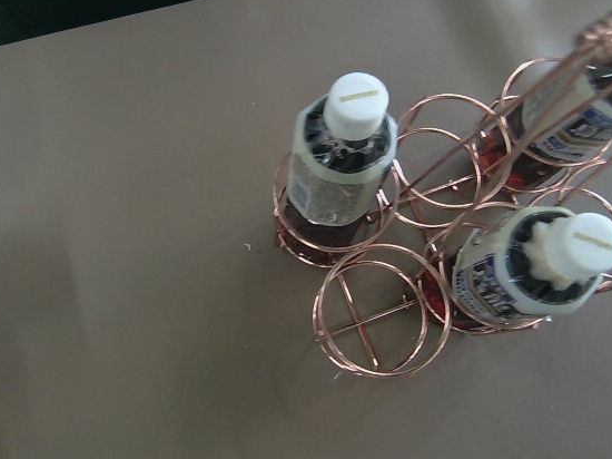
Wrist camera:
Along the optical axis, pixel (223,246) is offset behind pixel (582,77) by 103 mm.
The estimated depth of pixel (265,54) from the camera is 508 mm.
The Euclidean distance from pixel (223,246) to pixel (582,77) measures 303 mm.
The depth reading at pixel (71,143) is 476 mm.
